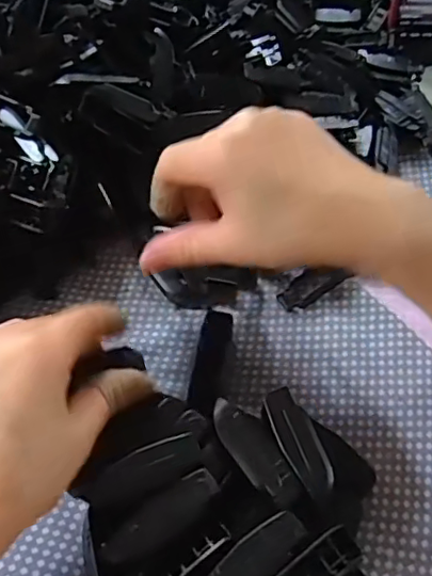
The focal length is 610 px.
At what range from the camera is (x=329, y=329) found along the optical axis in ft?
1.125

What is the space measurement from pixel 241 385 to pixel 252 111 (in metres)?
0.143

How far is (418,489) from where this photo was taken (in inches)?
11.94

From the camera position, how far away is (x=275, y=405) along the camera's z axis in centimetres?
29.1

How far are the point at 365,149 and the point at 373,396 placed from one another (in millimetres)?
159

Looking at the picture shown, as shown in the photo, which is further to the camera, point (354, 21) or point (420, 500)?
point (354, 21)

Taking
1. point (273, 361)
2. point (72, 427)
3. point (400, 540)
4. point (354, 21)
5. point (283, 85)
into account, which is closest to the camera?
point (72, 427)

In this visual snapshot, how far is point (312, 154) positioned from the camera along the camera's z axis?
273 mm

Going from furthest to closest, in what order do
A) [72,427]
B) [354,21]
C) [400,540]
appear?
1. [354,21]
2. [400,540]
3. [72,427]

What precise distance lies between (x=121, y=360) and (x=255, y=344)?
0.075 metres

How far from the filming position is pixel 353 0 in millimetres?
455

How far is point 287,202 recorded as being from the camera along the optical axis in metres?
0.264

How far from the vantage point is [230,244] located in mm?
281

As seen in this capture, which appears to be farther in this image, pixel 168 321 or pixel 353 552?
pixel 168 321

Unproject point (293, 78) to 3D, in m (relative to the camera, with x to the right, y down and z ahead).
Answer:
(0.051, -0.137, 0.385)

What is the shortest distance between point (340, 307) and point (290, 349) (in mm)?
39

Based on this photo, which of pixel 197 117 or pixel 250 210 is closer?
pixel 250 210

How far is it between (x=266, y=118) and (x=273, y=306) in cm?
11.4

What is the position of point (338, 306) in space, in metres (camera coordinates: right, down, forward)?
(0.070, 0.010, 0.349)

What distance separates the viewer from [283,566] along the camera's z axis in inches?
10.20

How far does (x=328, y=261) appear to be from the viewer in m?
0.269

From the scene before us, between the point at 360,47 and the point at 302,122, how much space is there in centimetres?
18.1

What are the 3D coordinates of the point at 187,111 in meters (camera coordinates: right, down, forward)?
(-0.017, -0.104, 0.350)
